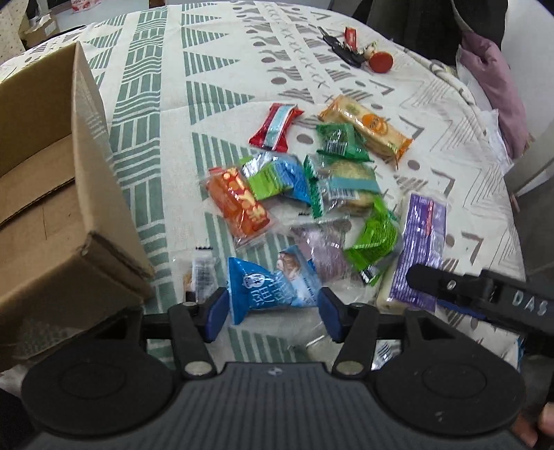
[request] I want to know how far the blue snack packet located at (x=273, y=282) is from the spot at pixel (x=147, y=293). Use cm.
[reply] 7.9 cm.
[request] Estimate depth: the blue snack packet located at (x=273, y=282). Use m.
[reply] 0.160 m.
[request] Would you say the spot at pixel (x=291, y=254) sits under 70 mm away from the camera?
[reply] No.
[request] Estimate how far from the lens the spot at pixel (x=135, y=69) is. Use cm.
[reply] 24.7 cm.
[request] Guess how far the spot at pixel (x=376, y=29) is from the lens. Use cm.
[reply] 44.3 cm.
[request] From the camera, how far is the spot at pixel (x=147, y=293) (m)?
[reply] 0.139 m.
